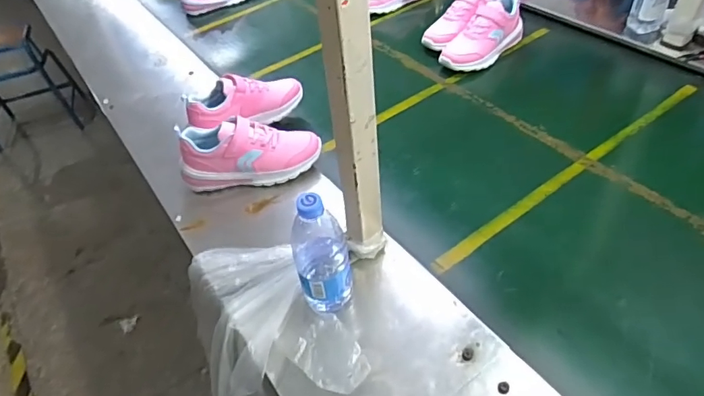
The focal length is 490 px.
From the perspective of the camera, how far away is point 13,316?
1.669 m

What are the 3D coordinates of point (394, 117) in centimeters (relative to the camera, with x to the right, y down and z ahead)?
(9.1, -17.6, 106.1)

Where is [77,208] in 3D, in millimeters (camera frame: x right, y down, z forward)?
(-1176, 42, 2035)

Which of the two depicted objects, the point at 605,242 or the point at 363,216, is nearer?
the point at 363,216

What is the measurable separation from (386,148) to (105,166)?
175.6cm

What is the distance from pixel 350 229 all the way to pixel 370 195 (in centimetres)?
8.3

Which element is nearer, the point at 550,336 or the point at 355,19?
the point at 355,19

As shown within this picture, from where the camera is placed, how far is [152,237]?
1.863 metres

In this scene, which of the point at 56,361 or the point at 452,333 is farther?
the point at 56,361

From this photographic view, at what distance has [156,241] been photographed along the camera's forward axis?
1845 millimetres

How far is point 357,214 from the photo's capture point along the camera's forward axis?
699mm

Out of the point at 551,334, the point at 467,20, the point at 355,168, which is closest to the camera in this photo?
the point at 355,168

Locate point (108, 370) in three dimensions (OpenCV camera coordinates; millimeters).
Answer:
(-750, 527, 1488)

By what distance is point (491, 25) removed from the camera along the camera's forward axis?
3.728ft

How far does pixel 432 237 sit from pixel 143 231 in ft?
4.629

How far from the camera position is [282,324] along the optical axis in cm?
69.3

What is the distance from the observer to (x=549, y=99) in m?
1.472

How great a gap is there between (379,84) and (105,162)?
1689 mm

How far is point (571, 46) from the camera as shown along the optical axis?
53.46 inches

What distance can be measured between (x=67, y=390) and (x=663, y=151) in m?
1.890

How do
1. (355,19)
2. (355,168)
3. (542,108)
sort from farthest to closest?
(542,108), (355,168), (355,19)

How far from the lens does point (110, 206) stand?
2006 millimetres

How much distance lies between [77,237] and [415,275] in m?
1.666
